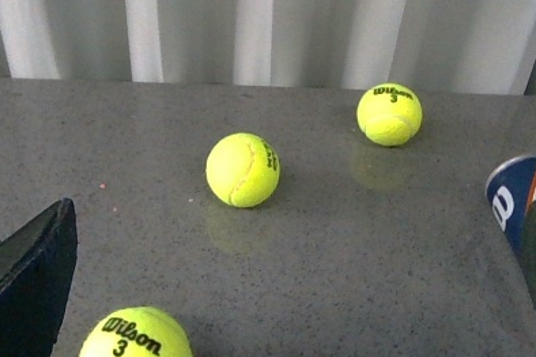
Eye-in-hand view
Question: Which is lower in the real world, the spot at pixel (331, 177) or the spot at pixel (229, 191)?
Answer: spot at pixel (331, 177)

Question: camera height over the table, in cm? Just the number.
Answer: 33.9

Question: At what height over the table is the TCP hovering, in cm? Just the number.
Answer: 26.9

